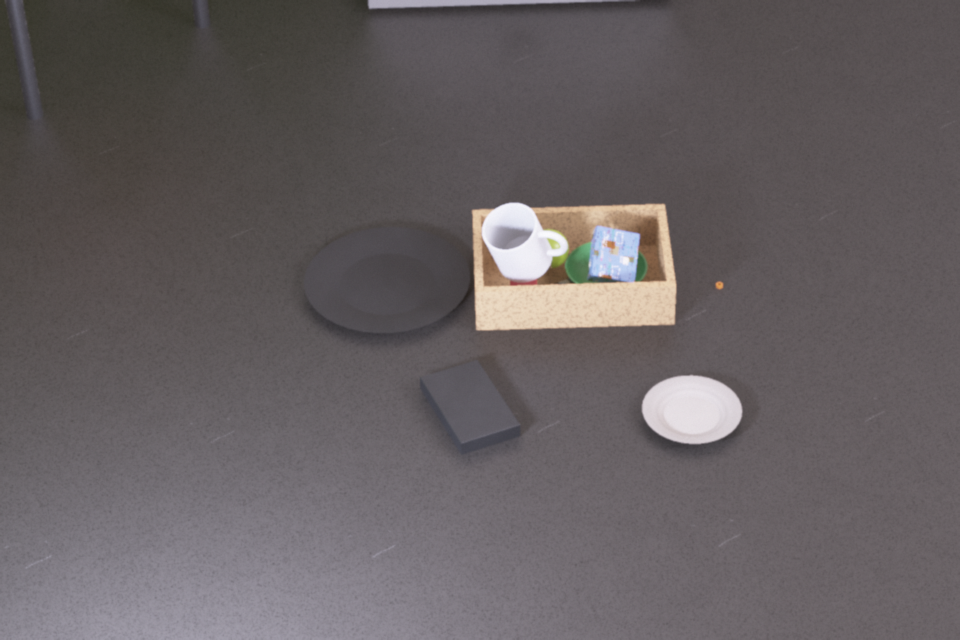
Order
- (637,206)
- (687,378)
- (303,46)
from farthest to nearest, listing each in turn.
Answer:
(303,46), (637,206), (687,378)

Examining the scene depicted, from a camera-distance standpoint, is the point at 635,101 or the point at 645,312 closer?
the point at 645,312

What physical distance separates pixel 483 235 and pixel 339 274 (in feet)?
0.888

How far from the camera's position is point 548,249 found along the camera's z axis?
3.372 metres

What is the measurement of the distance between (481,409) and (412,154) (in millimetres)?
661

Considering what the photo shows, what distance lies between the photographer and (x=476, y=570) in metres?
3.007

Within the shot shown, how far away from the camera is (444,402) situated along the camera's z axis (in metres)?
3.224

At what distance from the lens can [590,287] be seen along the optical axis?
333.5cm

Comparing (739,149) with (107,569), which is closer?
(107,569)

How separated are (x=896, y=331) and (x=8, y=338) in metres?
1.343

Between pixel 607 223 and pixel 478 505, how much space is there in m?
0.601

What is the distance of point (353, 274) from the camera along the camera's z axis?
348.0 centimetres

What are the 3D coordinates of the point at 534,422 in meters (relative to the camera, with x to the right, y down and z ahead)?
(0.079, 0.148, 3.224)

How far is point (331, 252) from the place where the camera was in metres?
3.509

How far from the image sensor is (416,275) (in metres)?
3.475

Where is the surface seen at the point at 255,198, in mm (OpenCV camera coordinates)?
(-366, -198, 3639)

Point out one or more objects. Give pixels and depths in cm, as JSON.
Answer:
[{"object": "plate", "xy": [692, 409], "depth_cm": 323.2}]

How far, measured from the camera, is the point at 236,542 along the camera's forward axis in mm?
3055
